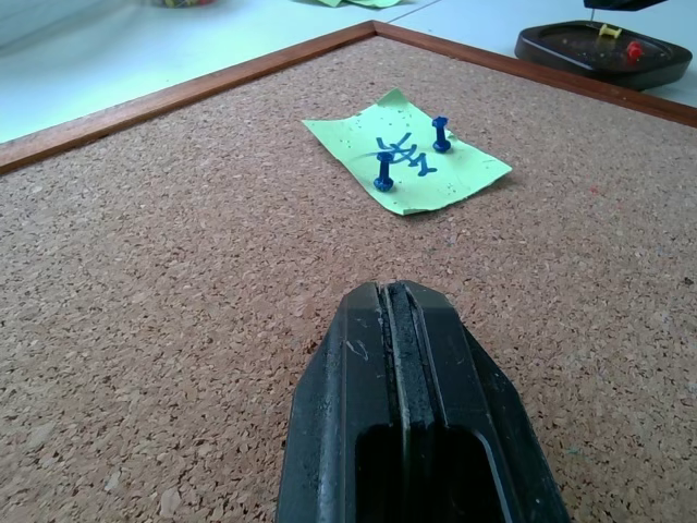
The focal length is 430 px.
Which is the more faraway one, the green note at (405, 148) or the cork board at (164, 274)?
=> The green note.
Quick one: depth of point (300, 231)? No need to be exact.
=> 14 cm.
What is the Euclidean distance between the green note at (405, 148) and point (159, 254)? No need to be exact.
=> 10 cm.
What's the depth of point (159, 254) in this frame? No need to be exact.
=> 13 cm.
